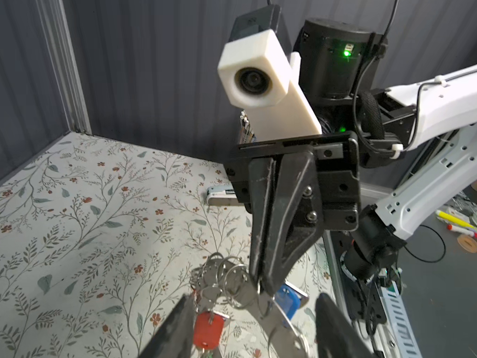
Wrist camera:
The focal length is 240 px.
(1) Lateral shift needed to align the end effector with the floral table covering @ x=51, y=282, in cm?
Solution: About 31.9 centimetres left.
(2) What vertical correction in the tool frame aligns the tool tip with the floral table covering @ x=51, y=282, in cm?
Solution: Go 23.1 centimetres down.
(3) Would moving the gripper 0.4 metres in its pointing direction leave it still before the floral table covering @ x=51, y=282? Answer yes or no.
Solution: No.
